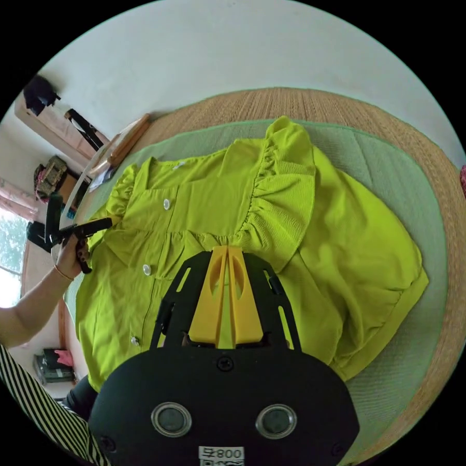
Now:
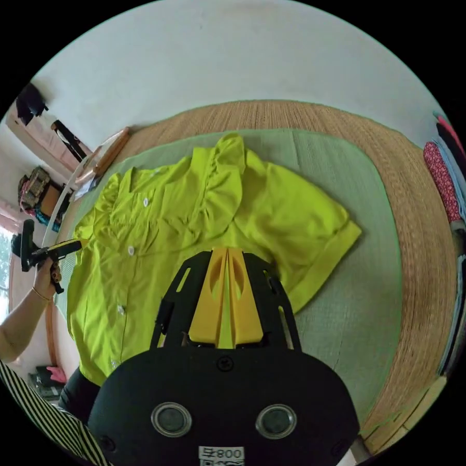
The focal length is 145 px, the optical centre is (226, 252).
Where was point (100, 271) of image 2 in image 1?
[110, 285]
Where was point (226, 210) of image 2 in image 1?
[285, 234]
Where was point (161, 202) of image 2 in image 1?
[188, 206]
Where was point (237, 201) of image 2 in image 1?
[304, 222]
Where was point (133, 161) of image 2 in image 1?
[153, 150]
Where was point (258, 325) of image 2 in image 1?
on the gripper
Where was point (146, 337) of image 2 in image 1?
hidden
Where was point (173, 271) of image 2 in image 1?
hidden
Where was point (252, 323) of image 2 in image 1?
on the gripper
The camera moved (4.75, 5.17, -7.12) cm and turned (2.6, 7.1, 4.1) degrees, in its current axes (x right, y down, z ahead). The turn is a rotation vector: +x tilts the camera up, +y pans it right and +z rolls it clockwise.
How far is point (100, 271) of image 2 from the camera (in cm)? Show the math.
Same point in image 1: (110, 285)
Lens distortion: too large to triangulate
Depth by eye ≈ 28.4 cm
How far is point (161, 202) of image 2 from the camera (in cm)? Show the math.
Same point in image 1: (188, 206)
Lens distortion: too large to triangulate
Depth by eye ≈ 28.8 cm
